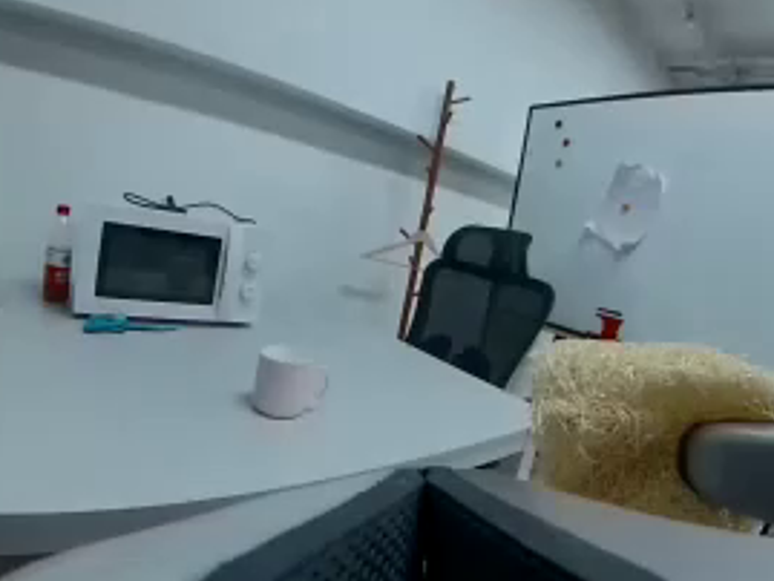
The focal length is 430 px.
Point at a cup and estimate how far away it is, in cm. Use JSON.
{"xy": [289, 378], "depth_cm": 59.2}
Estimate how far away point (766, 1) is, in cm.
231.6
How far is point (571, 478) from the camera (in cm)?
12.9
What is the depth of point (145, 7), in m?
0.999
